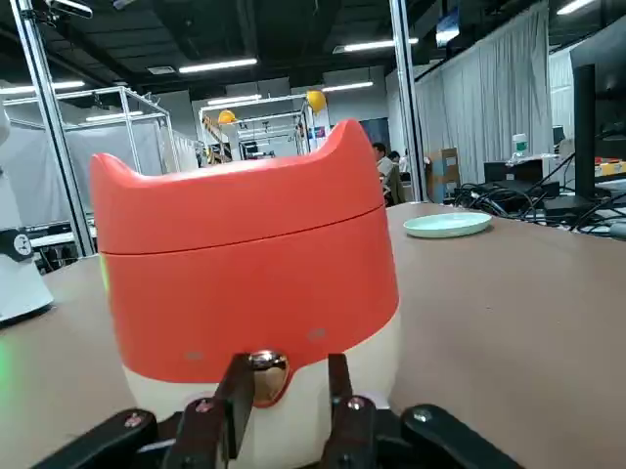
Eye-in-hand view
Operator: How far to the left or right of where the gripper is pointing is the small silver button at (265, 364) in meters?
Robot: Left: 0.013 m.
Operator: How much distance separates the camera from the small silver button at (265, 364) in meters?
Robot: About 0.168 m.
